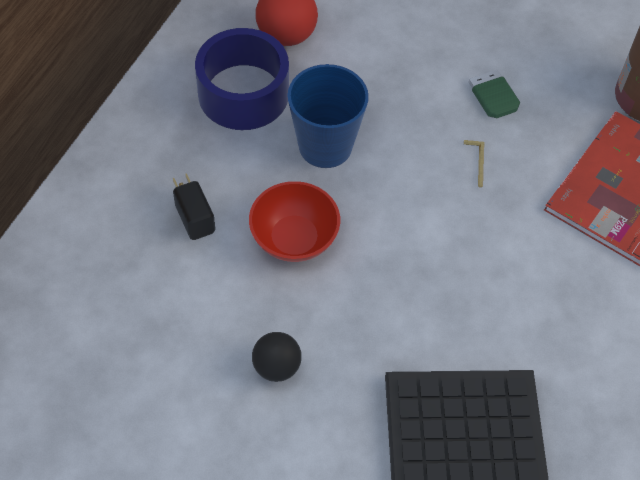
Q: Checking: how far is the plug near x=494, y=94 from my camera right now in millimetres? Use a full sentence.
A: Looking through the camera, the plug near x=494, y=94 is about 1123 millimeters away.
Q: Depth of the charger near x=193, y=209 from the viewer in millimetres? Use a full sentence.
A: The distance between the lens and the charger near x=193, y=209 is 1013 millimeters.
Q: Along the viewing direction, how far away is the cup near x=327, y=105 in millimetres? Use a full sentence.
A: The estimated depth of the cup near x=327, y=105 from the camera is 1084 millimeters.
